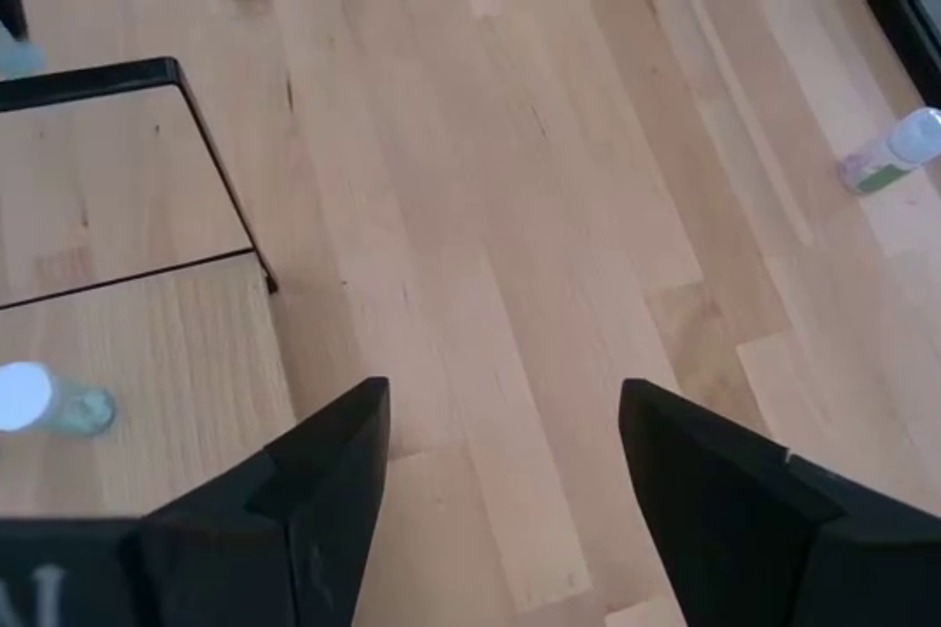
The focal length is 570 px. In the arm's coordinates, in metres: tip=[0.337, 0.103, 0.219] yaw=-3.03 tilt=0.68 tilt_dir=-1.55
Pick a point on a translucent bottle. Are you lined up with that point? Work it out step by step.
Translucent bottle: at (922, 138)
Going straight down, the gripper lands at: (437, 466)
Gap right in the image: about 0.312 m
Gap up in the image: about 0.205 m
Image right, in the arm's axes = (cos(yaw), sin(yaw)) = (cos(-3.03), sin(-3.03)) = (-0.994, -0.111)
Image up, in the arm's axes = (-sin(yaw), cos(yaw)) = (0.111, -0.994)
Move = gap right * image right + gap up * image up = 0.312 * (-0.994, -0.111) + 0.205 * (0.111, -0.994) = (-0.287, -0.238) m
Goal = tip + move = (0.337, 0.103) + (-0.287, -0.238) = (0.050, -0.135) m
Length of the move = sqrt((-0.287)^2 + (-0.238)^2) = 0.373 m
Lined up (within 0.02 m)? 0.373 >= 0.02, so no
